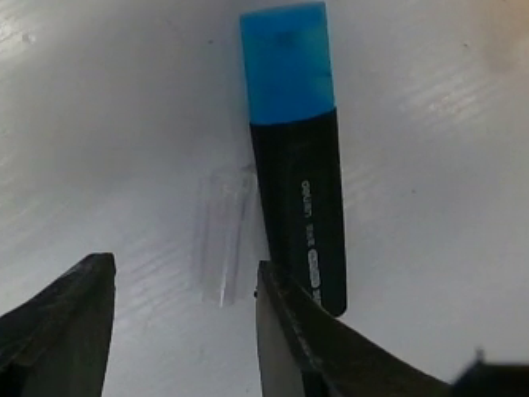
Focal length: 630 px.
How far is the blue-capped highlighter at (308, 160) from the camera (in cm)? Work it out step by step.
True size ≈ 2.6 cm
Edge pixels: (256, 166), (339, 157)
Size in pixels = √((339 − 256)² + (166 − 157)²) = 83 px
Distance = focal length × true size ÷ size in pixels = 630 × 2.6 ÷ 83 = 19.7 cm
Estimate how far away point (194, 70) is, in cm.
19.1
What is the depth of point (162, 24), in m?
0.18
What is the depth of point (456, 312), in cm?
24.0
